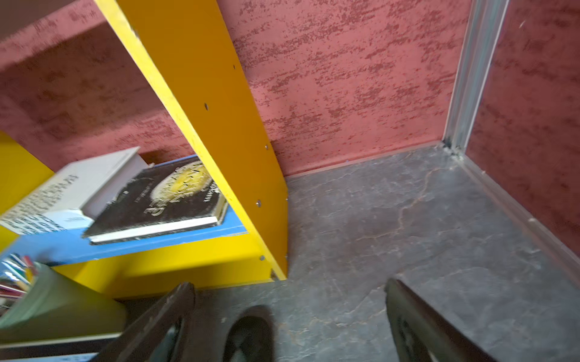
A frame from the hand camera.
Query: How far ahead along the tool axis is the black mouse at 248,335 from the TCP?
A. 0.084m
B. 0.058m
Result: A. 0.084m
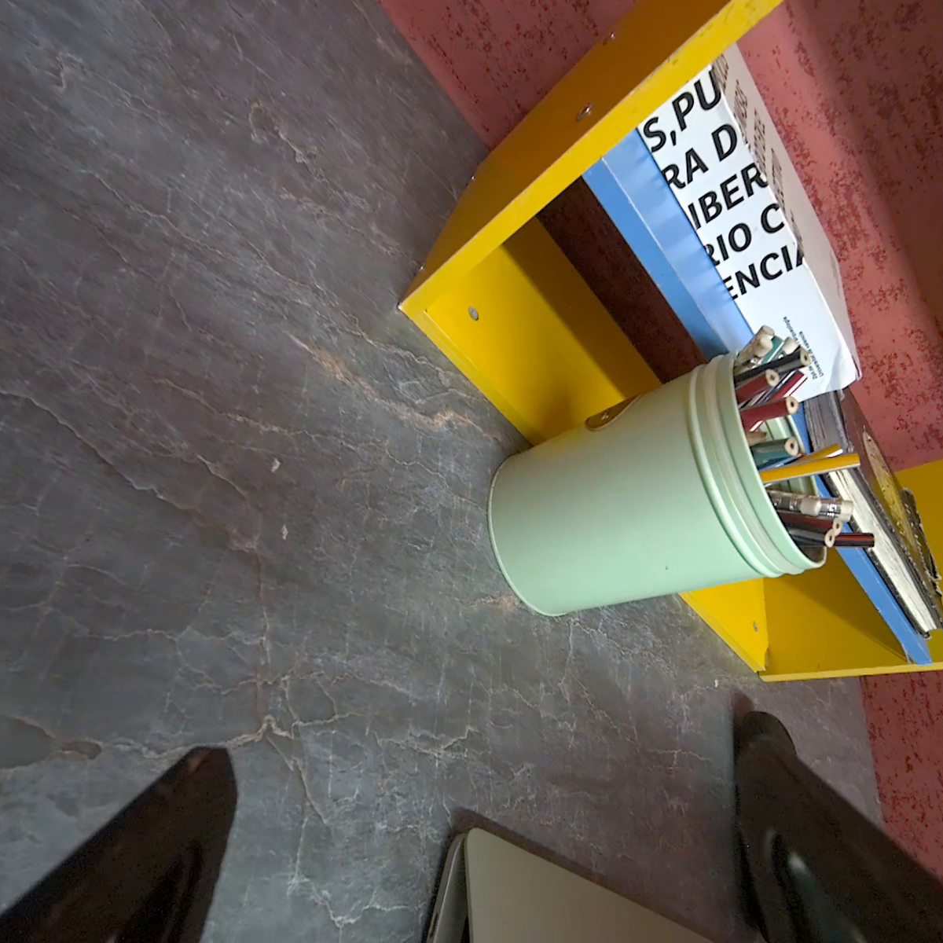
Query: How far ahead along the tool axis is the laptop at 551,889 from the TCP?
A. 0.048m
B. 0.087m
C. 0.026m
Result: B. 0.087m
